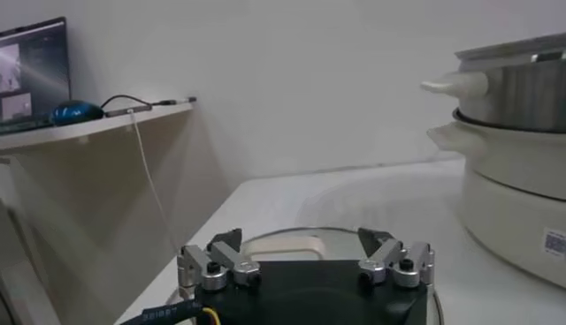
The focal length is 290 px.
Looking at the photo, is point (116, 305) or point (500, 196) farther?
point (116, 305)

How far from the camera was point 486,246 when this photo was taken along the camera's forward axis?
31.6 centimetres

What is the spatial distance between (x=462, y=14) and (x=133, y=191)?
2.929 ft

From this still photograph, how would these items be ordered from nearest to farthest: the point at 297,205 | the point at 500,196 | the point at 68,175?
the point at 500,196 < the point at 297,205 < the point at 68,175

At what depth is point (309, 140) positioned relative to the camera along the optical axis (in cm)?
68.7

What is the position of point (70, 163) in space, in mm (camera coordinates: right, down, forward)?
(-625, -10, 849)

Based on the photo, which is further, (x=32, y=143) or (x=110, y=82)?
(x=110, y=82)

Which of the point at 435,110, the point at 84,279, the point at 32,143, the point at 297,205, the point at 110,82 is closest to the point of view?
the point at 32,143

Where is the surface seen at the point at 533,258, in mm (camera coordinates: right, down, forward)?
(229, 83, 264)

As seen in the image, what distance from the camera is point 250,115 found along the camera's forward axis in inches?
27.48

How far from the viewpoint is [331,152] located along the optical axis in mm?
684

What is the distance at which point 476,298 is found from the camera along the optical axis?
10.42 inches

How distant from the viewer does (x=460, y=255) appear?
324 mm

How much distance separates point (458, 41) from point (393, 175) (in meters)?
0.288

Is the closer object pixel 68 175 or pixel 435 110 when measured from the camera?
pixel 435 110

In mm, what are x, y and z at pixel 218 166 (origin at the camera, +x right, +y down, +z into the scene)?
(-167, -2, 759)

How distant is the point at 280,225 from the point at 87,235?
773 millimetres

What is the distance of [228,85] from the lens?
68.8cm

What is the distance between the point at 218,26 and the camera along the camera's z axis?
0.652 m

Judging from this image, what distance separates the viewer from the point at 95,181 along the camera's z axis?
849 millimetres

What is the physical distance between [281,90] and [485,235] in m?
0.485

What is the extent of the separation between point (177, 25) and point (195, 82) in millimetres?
133

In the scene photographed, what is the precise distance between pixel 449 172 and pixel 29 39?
1.040 m
